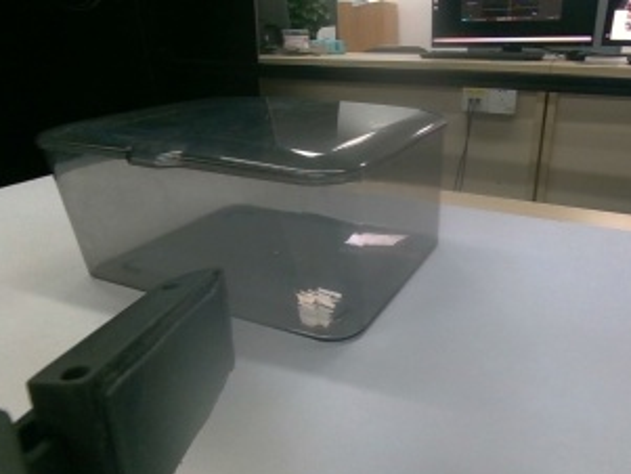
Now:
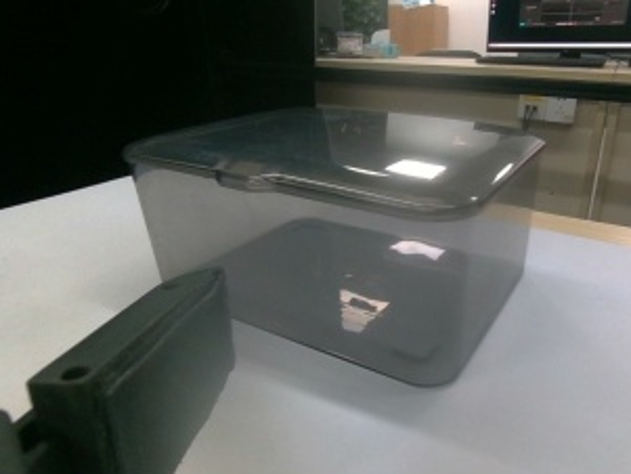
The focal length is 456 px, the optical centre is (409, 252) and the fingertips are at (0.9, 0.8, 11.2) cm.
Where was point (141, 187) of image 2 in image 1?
[58, 175]
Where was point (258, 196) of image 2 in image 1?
[167, 174]
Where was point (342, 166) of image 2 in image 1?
[245, 142]
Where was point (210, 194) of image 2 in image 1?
[125, 176]
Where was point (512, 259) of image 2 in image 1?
[422, 229]
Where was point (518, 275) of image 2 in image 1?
[432, 246]
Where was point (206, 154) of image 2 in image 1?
[118, 136]
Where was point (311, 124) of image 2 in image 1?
[227, 109]
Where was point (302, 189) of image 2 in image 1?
[205, 164]
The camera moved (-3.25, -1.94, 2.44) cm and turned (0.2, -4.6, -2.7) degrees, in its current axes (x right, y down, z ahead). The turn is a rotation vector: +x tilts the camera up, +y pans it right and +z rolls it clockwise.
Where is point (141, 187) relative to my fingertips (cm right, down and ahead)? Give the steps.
Same point in image 1: (58, 175)
Lens distortion: small, but the shift is too small to rely on once the turn is undone
Depth by eye ≈ 28.0 cm
Right of the camera = (x − centre x) × depth ÷ focal length = (141 − 409) × 28.0 ÷ 456 = -16.5 cm
Down from the camera = (y − centre y) × depth ÷ focal length = (187 − 252) × 28.0 ÷ 456 = -4.0 cm
Offset = (right, down, depth) − fingertips = (-16.5, -4.0, 28.0) − (0.9, 0.8, 11.2) = (-17.4, -4.8, 16.8) cm
Is that point where the fingertips would close? no
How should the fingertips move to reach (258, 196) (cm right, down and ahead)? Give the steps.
Same point in image 1: (167, 174)
Lens distortion: small
Without the rotation = (167, 174) rotated by (-0.2, 4.6, 2.7) degrees = (216, 168)
Shift in x = 216 − 258 = -42 px
Pixels from centre = 216 − 409 = -193 px
Depth = (focal length × move right − pixels from centre × move ahead) ÷ shift = (456 × (-3.25) − (-193) × 2.44) ÷ (-42) = (-1482 − (-470.92)) ÷ (-42) = -1011.08 ÷ (-42) = 24.1 cm
Right of the camera = (x − centre x) × depth ÷ focal length = (258 − 409) × 24.1 ÷ 456 = -8.0 cm
Down from the camera = (y − centre y) × depth ÷ focal length = (196 − 252) × 24.1 ÷ 456 = -3.0 cm
Offset = (right, down, depth) − fingertips = (-8.0, -3.0, 24.1) − (0.9, 0.8, 11.2) = (-8.9, -3.8, 12.9) cm
Is that point where the fingertips would close? no
